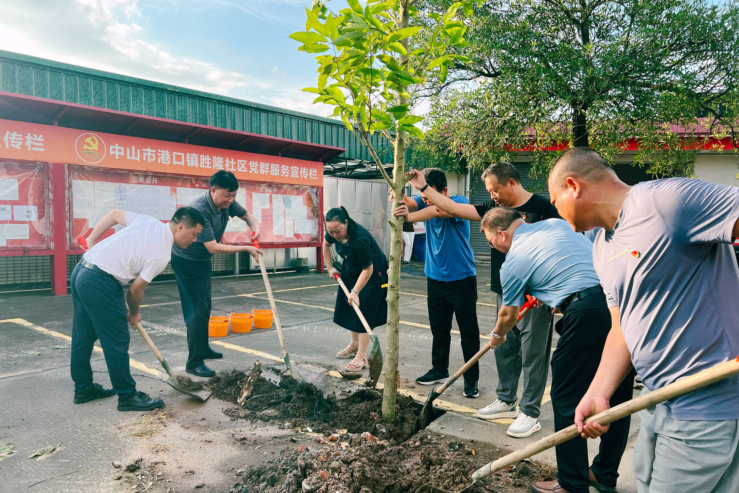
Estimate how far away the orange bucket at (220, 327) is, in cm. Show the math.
Edges: (208, 325), (228, 325)
Actual size ≈ 27.4 cm
Size in the image = 228 − 208 = 20 px
Focal length ≈ 450 px
Depth = focal length × actual size ÷ size in the image = 450 × 27.4 ÷ 20 = 616.5 cm
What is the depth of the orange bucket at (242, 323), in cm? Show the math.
Edges: (230, 321), (252, 321)
Actual size ≈ 31.2 cm
Size in the image = 252 − 230 = 22 px
Depth = focal length × actual size ÷ size in the image = 450 × 31.2 ÷ 22 = 638.2 cm
